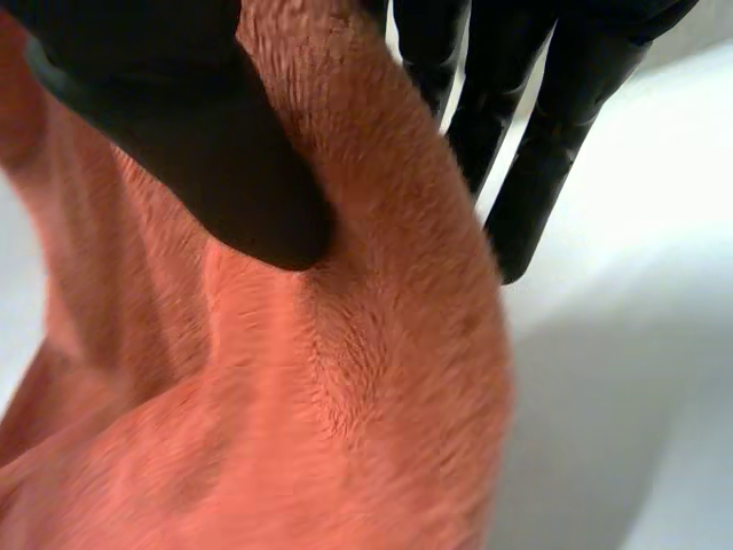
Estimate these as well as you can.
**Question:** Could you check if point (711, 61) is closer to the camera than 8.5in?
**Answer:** No.

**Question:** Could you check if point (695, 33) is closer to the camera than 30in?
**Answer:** Yes.

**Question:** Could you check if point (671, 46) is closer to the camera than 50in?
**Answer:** Yes.

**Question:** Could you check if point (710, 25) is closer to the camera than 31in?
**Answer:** Yes.

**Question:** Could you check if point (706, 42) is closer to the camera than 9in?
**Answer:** No.

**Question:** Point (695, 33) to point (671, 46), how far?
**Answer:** 1in.

